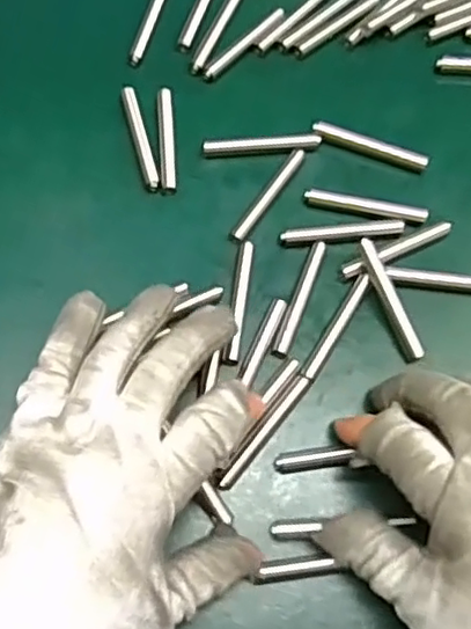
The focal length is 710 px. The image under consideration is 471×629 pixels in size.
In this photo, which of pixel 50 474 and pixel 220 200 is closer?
pixel 50 474

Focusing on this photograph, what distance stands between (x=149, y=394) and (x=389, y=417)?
0.303 feet

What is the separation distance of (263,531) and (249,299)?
10.1cm

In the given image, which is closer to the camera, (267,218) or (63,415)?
(63,415)

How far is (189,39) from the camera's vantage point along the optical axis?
1.245ft

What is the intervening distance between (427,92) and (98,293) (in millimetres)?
204

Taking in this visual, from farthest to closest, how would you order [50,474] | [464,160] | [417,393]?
[464,160]
[417,393]
[50,474]

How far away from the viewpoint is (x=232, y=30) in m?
0.38

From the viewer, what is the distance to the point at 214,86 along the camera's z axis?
0.37m

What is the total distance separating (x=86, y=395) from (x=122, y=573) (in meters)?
0.07

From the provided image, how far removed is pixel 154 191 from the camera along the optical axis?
34.5 cm

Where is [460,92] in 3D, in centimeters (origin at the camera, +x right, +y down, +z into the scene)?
(11.8, -11.7, 38.2)

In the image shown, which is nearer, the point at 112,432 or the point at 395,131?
the point at 112,432

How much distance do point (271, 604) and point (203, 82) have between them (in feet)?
0.83

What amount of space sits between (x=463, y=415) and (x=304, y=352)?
77mm

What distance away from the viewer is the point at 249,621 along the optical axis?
11.10 inches

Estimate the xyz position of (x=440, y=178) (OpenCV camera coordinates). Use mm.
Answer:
(101, -67, 360)

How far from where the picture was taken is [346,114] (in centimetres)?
37.6

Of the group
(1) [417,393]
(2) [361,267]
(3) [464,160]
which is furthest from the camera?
(3) [464,160]

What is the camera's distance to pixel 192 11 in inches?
15.19

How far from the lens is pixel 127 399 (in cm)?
26.6

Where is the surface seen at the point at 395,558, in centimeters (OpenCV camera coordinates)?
(5.8, 8.9, 26.3)

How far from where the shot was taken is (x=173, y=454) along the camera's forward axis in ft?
0.84
